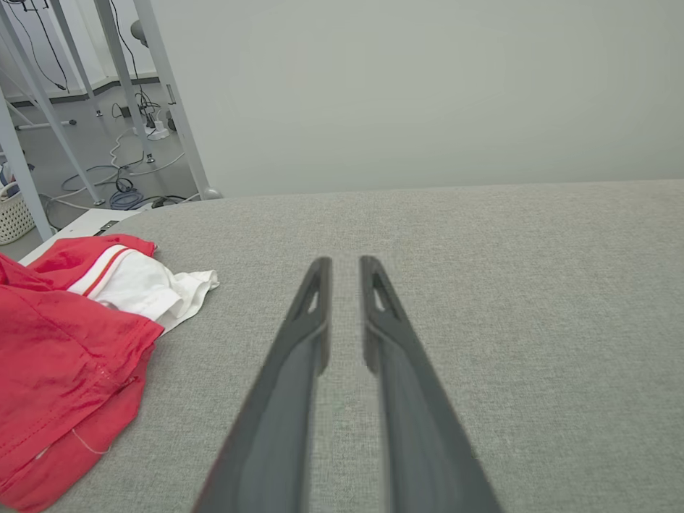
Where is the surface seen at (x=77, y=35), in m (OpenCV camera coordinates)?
(-1.812, -1.512, 2.231)

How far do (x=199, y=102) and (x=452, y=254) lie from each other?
537mm

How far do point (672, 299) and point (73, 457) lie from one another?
0.43 m

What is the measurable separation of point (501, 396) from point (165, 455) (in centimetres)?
21.2

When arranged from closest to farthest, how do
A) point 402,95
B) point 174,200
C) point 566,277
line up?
point 566,277 → point 402,95 → point 174,200

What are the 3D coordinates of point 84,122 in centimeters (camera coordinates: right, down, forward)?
(-155.3, -80.8, 201.3)

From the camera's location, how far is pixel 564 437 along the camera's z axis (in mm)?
207

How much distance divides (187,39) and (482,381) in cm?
64.0

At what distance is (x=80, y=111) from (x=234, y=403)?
2786 millimetres

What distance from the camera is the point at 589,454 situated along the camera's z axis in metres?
0.20

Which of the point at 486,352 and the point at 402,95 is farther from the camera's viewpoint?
the point at 402,95

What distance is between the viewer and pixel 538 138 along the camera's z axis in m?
0.62

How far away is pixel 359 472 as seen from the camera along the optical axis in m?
0.20

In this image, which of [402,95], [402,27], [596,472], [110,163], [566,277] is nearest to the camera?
[596,472]

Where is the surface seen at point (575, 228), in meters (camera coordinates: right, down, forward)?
(0.232, -0.028, 0.352)

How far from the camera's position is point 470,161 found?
0.65 metres

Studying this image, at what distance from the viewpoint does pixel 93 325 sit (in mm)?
224

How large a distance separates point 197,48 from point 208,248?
39.6 cm

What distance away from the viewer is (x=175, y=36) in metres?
0.55

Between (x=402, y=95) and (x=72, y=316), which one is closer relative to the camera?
(x=72, y=316)

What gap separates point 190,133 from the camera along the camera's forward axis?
25.93 inches

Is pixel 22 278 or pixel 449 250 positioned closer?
pixel 22 278

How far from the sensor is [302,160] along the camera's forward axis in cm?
67.7
